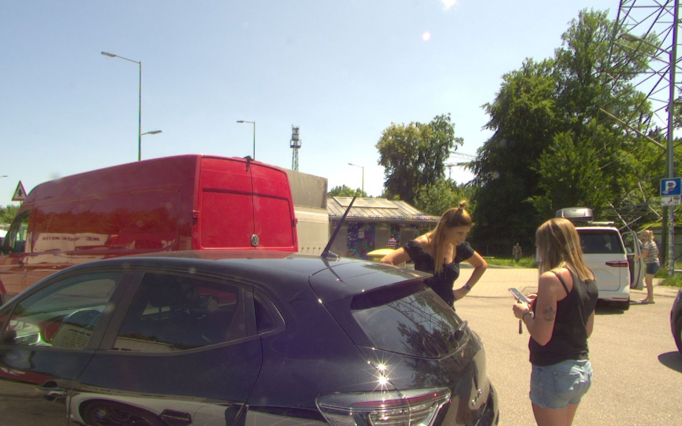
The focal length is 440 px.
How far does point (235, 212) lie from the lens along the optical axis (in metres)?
5.28

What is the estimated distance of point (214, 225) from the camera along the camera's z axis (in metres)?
5.02

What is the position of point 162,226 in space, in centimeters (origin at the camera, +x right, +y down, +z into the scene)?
(-206, 15, 508)

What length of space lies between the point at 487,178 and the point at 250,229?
54.4m

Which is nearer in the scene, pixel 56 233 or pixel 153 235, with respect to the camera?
pixel 153 235

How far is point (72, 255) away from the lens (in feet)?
20.3

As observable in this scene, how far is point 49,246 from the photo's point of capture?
6699mm

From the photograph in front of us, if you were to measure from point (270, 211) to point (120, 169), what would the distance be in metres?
2.06

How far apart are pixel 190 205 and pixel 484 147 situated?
56.0 meters

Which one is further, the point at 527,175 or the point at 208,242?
the point at 527,175

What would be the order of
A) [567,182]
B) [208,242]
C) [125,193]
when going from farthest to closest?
[567,182]
[125,193]
[208,242]

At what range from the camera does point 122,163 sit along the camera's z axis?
5.70 m

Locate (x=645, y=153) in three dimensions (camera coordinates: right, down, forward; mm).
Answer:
(35045, -6511, 52767)

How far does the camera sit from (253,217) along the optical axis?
18.0ft

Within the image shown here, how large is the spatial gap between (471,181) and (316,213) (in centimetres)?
4979

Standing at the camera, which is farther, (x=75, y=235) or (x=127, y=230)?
(x=75, y=235)

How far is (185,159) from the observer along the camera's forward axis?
5093 millimetres

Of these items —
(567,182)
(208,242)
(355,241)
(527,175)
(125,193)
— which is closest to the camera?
(208,242)

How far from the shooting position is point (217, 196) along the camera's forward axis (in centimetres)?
512

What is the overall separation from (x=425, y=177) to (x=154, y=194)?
6047 centimetres

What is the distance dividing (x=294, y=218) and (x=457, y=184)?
2524 inches

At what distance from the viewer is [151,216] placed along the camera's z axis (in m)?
5.24

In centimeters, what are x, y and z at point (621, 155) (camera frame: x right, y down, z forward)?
(3181, -619, 5196)
